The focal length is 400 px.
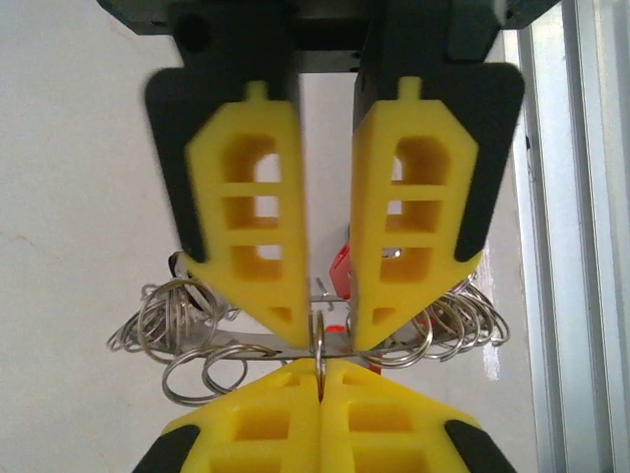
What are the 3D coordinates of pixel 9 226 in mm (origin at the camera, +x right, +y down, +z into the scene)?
(-221, -7, 284)

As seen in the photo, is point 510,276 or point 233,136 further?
point 510,276

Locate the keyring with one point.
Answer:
(181,321)

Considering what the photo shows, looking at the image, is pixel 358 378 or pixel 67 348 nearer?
pixel 358 378

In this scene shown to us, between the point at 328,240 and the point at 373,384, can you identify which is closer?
the point at 373,384

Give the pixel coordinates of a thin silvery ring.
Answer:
(322, 341)

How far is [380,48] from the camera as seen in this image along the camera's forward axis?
0.07 m

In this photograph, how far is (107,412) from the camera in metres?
0.28

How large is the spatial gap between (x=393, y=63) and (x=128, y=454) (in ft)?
1.05

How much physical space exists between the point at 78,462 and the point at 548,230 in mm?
366

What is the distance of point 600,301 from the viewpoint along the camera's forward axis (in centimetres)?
25.4

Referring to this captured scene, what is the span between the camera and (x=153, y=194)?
27.5 centimetres

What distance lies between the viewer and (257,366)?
0.900ft

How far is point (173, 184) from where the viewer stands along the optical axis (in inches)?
2.96

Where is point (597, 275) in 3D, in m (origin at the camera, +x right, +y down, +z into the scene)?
(0.185, 0.025, 0.254)

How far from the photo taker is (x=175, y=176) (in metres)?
0.07

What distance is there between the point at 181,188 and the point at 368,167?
0.04 metres

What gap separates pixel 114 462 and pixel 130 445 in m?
0.02

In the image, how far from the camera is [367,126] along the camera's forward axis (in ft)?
0.24
